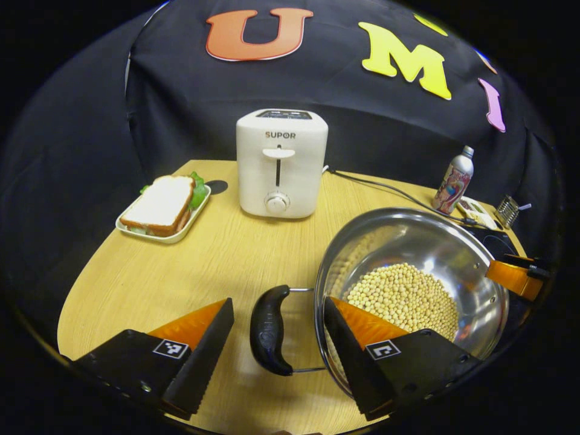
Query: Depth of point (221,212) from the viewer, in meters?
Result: 0.295 meters
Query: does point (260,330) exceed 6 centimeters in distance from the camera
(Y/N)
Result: Y
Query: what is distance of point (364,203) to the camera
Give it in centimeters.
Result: 35.9 centimeters
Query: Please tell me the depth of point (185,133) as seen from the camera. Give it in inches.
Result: 18.2 inches
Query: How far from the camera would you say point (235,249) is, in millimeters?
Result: 237 millimeters
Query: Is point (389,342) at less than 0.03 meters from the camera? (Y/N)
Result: N
